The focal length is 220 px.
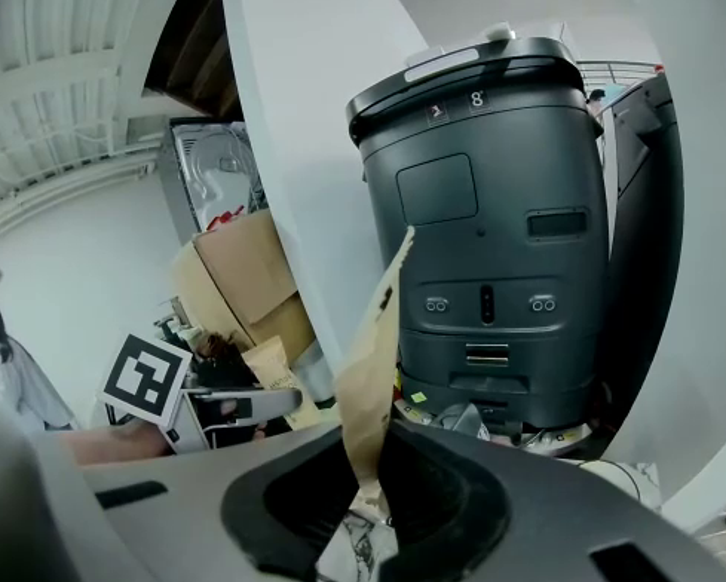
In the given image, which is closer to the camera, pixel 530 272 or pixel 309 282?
pixel 530 272

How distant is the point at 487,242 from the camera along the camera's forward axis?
15.83 inches

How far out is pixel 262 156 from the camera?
533mm

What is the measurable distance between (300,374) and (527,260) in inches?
40.27

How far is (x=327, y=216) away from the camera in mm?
647

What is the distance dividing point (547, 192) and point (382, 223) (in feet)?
1.185

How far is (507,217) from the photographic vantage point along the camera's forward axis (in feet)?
1.203

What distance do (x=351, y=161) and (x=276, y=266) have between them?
44.5 cm

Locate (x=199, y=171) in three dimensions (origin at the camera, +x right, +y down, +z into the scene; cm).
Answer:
(-93.4, -69.7, 105.8)

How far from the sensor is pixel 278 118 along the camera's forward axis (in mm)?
500

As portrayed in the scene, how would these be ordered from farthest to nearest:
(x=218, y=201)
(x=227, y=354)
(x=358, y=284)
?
(x=218, y=201), (x=358, y=284), (x=227, y=354)

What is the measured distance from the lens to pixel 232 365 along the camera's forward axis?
600 millimetres

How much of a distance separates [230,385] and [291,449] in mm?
676

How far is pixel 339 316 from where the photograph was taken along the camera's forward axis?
684mm

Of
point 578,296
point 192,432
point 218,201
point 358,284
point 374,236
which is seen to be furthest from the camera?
point 218,201

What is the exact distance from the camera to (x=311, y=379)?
1.022 metres

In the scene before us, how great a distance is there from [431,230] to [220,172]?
134.6cm

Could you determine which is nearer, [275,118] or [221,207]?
[275,118]

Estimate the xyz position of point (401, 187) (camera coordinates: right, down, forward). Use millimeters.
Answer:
(82, -223, 458)

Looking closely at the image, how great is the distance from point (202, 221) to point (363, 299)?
103.5cm

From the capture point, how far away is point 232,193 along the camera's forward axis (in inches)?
47.51

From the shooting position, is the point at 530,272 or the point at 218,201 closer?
the point at 530,272

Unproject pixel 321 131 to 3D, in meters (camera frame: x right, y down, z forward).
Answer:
(-0.131, -0.499, 0.621)
